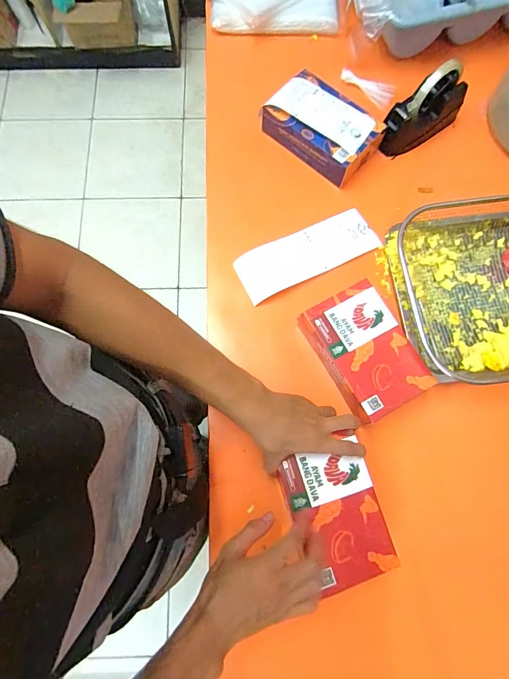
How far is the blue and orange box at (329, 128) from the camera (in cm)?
62.8
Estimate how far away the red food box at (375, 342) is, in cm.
53.2
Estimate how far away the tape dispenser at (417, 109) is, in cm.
62.5
